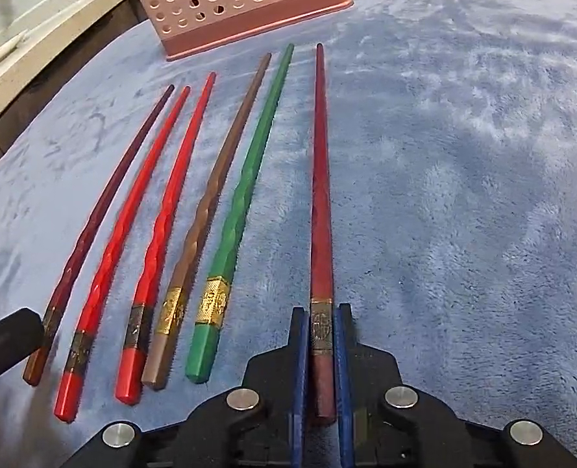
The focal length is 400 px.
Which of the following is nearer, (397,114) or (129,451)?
(129,451)

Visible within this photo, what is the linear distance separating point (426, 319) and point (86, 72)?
1.712 ft

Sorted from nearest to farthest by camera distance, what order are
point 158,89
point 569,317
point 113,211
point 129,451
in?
point 129,451 → point 569,317 → point 113,211 → point 158,89

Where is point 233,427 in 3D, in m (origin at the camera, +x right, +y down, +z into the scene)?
(-0.011, 0.036, 0.069)

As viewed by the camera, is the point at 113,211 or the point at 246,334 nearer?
the point at 246,334

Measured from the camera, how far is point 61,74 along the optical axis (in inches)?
20.98

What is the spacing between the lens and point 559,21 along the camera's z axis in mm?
198

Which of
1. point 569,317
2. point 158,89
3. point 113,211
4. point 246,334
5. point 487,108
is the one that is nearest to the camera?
point 569,317

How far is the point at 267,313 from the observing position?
0.13 metres

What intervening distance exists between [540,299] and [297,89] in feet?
0.58

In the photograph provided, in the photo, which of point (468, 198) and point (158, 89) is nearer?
point (468, 198)

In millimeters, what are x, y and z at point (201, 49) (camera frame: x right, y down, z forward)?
(-81, -165, 330)

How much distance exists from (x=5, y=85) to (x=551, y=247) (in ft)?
1.95

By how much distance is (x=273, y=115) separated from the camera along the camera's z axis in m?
0.21

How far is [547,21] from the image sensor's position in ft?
0.66

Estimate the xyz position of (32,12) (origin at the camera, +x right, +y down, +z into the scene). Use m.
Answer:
(-0.642, -0.526, 0.723)

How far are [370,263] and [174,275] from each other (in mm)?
74

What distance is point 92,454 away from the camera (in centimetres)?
5.9

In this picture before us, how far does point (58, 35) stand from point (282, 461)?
683mm

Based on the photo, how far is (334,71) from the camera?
8.88 inches

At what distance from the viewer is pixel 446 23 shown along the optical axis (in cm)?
23.0

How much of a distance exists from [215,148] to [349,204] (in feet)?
0.31

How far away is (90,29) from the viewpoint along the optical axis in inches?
23.36
